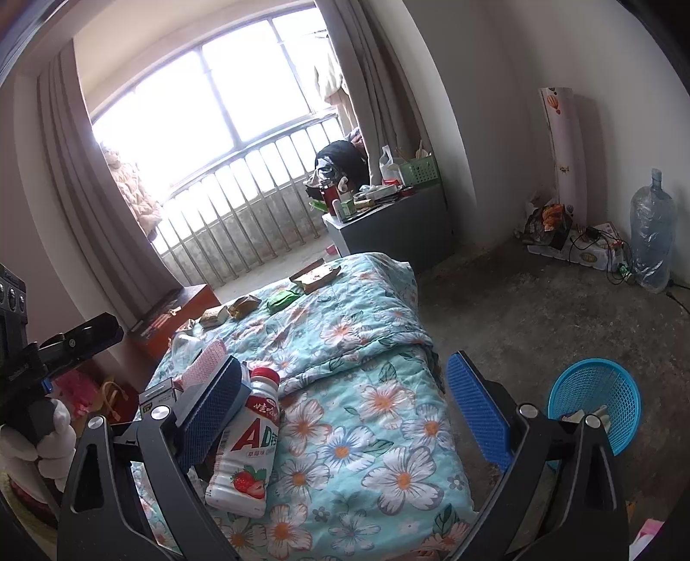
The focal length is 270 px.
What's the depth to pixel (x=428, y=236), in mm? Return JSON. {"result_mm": 1332}
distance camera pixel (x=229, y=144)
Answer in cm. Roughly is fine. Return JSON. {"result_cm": 214}
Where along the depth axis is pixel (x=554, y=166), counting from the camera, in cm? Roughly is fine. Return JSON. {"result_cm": 94}
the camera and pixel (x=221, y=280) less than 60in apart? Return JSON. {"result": false}
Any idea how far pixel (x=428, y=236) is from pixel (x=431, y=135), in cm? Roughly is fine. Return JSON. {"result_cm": 58}
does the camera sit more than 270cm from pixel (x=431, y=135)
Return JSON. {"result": false}
